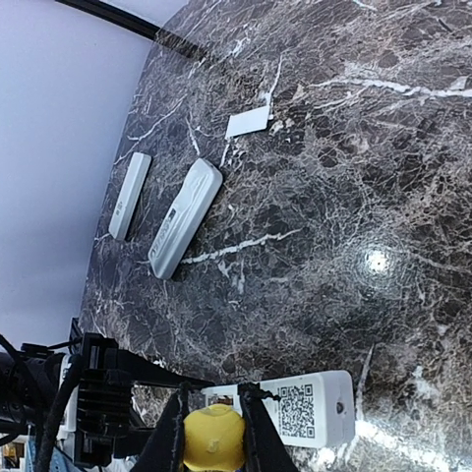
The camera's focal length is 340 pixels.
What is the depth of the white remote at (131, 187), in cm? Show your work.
Actual size ≈ 13.5 cm
Edges: (115, 237), (143, 153)
Size in pixels = √((143 - 115)² + (237 - 153)²) = 89 px
Distance = focal length · actual size / size in pixels = 340 · 13.5 / 89 = 51.6 cm
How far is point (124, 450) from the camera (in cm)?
19.2
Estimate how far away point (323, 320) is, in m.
0.198
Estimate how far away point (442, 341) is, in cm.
13.3
